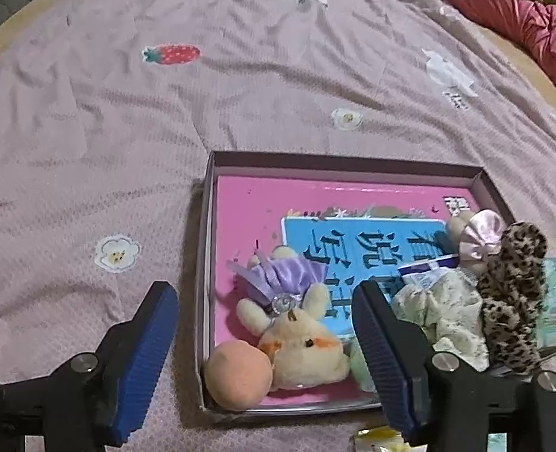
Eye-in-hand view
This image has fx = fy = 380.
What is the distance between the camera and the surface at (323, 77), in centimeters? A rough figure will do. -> 44 cm
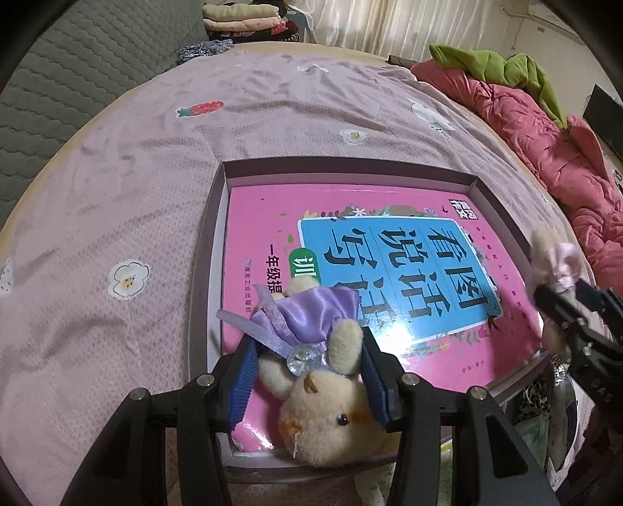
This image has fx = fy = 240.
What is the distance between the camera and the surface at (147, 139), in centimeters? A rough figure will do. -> 23 cm
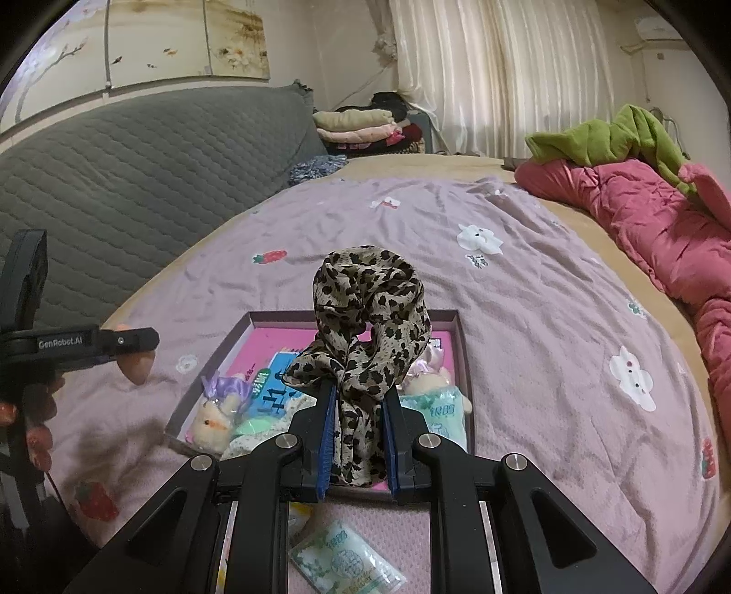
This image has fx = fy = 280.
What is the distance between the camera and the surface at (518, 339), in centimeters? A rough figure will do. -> 31 cm
